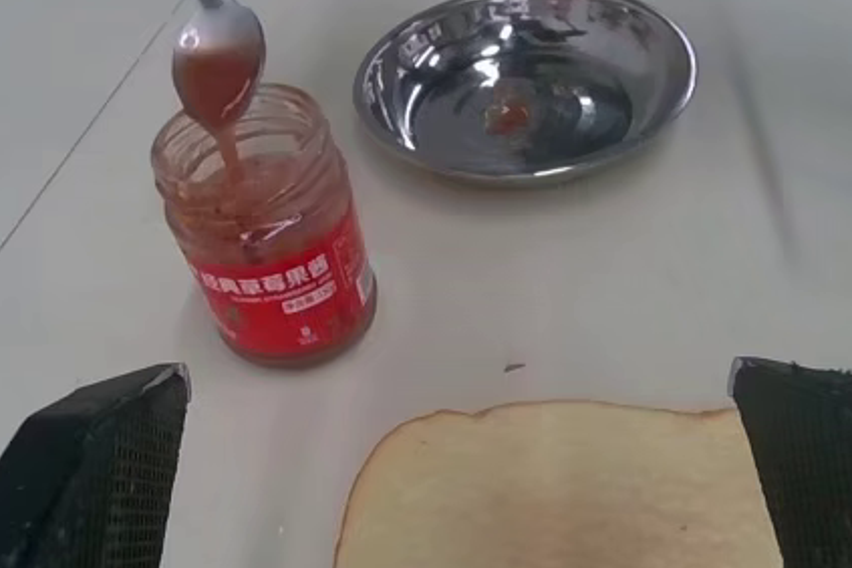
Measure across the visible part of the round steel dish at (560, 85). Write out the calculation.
True size ≈ 14.2 cm
Edge pixels: (355, 85), (693, 85)
Size in pixels = 693 − 355 = 338 px
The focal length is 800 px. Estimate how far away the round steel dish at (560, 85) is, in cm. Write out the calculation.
Depth = focal length × true size / size in pixels = 800 × 14.2 / 338 = 33.6 cm
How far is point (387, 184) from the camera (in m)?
0.34
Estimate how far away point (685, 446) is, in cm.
22.7
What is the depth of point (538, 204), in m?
0.32
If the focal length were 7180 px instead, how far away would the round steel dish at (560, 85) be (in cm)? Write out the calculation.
Depth = focal length × true size / size in pixels = 7180 × 14.2 / 338 = 301.6 cm
